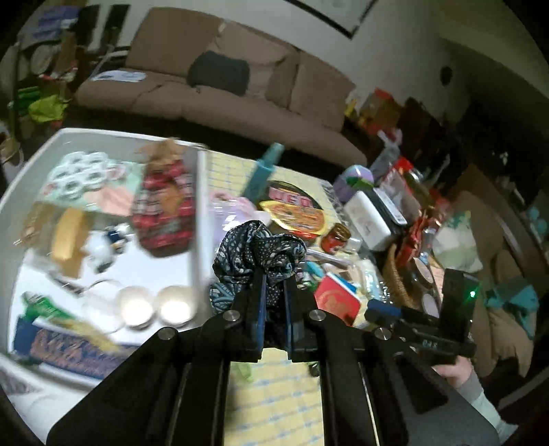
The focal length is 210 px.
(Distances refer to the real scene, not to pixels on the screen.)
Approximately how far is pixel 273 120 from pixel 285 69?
0.61m

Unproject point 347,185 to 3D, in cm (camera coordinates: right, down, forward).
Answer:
(24.5, -12.1, 66.7)

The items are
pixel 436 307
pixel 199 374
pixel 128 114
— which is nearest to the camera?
pixel 199 374

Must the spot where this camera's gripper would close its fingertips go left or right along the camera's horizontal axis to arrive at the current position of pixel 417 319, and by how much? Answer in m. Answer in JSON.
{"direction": "right", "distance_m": 0.215}

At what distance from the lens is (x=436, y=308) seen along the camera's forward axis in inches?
14.62

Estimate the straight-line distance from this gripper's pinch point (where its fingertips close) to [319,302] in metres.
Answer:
0.24

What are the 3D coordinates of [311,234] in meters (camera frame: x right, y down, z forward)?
(0.072, 0.025, 0.404)

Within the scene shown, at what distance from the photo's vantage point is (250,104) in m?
1.09

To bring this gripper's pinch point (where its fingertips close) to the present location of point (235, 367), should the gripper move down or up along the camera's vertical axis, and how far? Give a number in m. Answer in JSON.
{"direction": "down", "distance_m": 0.154}

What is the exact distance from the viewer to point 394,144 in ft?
5.90

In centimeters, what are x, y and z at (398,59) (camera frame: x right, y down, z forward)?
(135.9, -175.8, 148.3)

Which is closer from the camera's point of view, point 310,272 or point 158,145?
point 158,145

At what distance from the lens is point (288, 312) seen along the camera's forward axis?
0.08 meters

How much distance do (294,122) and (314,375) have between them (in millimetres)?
1261

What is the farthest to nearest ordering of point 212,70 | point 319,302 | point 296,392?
point 212,70 → point 319,302 → point 296,392

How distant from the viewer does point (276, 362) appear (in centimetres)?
25.3

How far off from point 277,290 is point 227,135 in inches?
39.40

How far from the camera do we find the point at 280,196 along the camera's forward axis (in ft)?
1.48

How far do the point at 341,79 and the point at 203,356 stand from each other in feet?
6.20

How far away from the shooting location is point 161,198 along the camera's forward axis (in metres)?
0.29

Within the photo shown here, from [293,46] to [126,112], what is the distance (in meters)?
1.31

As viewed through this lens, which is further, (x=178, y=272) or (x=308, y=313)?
(x=178, y=272)

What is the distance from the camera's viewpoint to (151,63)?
3.029 feet

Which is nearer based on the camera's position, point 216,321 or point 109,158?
point 216,321

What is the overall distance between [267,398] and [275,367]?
0.05 m

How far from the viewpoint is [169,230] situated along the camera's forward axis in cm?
25.5

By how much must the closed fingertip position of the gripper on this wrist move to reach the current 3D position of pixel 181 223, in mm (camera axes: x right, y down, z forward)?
(-122, -32, 132)
